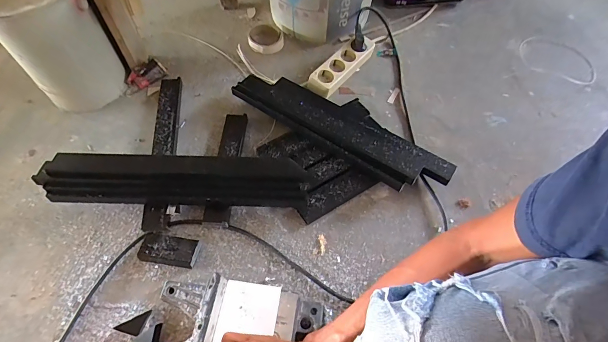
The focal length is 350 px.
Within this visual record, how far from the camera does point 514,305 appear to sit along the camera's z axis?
21.7 centimetres

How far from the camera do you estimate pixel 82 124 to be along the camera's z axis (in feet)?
2.448

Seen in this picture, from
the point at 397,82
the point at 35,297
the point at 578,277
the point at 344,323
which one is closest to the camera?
the point at 578,277

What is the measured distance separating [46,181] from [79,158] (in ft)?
0.213

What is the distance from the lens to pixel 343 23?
85.1cm

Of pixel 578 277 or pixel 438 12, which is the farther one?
pixel 438 12

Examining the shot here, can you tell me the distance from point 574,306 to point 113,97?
0.844 metres

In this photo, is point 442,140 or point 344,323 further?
point 442,140

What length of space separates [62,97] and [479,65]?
0.941m

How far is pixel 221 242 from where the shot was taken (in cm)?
61.2

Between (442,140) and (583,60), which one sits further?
(583,60)

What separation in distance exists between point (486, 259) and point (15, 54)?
2.726ft

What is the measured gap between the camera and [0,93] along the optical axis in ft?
2.567

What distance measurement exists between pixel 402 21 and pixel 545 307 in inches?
33.93

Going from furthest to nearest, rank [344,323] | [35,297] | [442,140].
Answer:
[442,140], [35,297], [344,323]

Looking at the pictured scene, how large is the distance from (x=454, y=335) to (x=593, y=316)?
0.107m

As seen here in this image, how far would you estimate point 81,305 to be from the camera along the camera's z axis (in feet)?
1.807

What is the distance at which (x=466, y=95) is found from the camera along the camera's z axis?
2.580 feet

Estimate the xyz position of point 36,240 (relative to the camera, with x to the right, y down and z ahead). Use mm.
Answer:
(-469, 123, 606)

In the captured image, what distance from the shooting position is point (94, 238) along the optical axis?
61.0 centimetres

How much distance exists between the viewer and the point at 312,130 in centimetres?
69.5

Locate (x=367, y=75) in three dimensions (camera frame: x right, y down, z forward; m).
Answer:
(0.152, -0.228, 0.826)

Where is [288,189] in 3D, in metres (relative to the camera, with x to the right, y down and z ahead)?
(-0.027, 0.032, 0.601)
